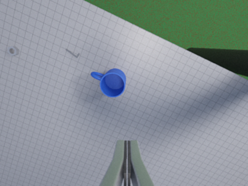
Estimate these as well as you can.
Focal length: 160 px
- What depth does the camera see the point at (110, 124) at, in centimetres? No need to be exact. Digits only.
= 56
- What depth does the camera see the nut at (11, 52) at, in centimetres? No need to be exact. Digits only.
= 49
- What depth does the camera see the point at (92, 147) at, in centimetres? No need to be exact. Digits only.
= 59
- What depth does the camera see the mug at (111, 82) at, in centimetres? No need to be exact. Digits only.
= 51
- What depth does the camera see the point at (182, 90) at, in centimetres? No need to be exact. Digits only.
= 51
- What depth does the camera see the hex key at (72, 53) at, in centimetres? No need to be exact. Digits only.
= 49
